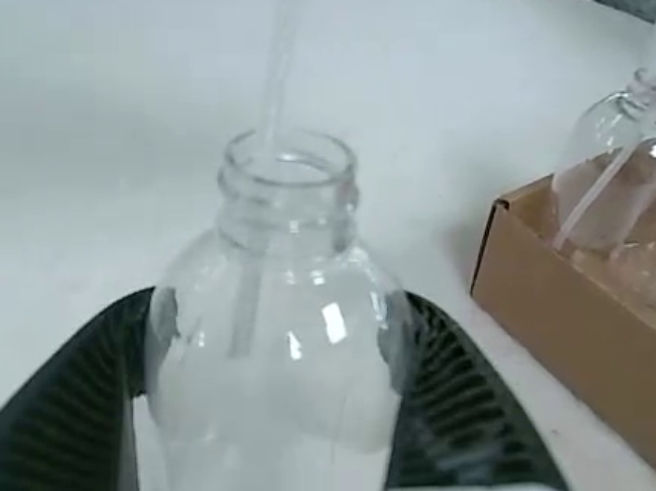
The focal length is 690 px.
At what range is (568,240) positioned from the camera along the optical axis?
9.11 inches

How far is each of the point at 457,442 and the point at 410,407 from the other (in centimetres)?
1.1

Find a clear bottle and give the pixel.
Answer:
(274,338)

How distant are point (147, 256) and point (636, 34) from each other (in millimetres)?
363

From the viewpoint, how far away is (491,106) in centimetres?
39.4

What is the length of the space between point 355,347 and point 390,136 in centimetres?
25.7

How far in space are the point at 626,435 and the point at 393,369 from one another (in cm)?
14.8

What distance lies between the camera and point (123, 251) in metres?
0.29

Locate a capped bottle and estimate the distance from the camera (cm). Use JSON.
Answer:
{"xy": [652, 162], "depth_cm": 20.7}

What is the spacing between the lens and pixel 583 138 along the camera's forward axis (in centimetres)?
22.1

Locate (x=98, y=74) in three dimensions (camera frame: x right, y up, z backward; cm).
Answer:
(-13.6, 10.2, -39.6)

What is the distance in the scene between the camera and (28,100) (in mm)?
369

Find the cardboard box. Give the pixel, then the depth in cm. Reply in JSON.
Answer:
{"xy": [633, 346], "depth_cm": 21.6}

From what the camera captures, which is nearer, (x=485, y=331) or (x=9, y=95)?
(x=485, y=331)

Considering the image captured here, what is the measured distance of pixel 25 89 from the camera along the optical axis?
377 mm

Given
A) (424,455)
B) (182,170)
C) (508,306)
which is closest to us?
(424,455)

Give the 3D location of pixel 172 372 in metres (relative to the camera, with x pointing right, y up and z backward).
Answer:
(-0.028, -0.023, -0.124)

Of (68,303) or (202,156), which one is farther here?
(202,156)

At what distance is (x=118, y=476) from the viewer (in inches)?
3.44

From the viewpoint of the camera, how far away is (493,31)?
0.47m
